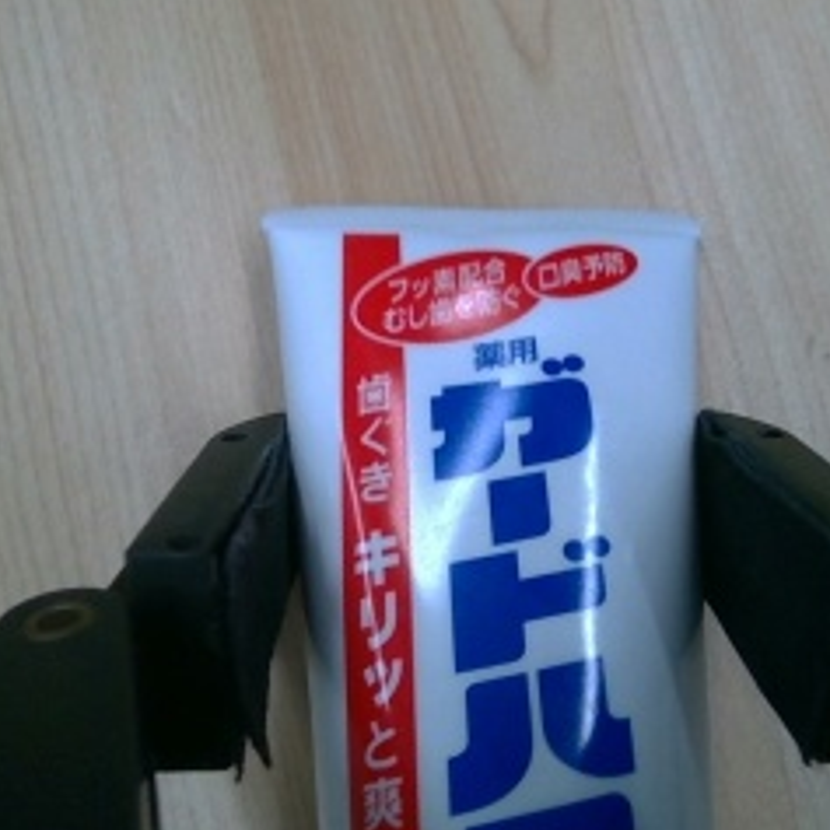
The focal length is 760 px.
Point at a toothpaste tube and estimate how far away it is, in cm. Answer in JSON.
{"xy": [488, 341], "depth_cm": 9.5}
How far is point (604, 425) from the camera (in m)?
0.092
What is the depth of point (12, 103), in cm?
11.7
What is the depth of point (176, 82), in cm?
11.8
